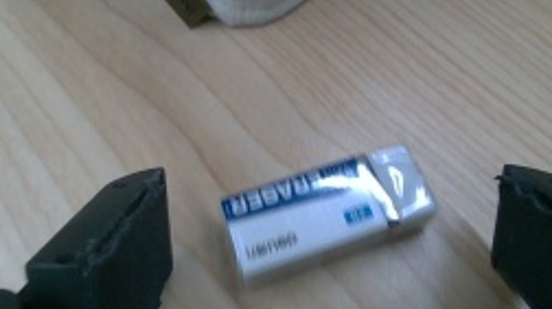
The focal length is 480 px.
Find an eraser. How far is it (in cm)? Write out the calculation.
Position in the image: (353, 200)
Opposite edges: (231, 242), (422, 178)
Size in the image = √((422 - 231)² + (242 - 178)²) = 201 px
Real size ≈ 4.4 cm
Depth = focal length × real size / size in the image = 480 × 4.4 / 201 = 10.5 cm
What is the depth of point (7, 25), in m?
0.136
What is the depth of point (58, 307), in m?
0.060
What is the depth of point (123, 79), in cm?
12.7
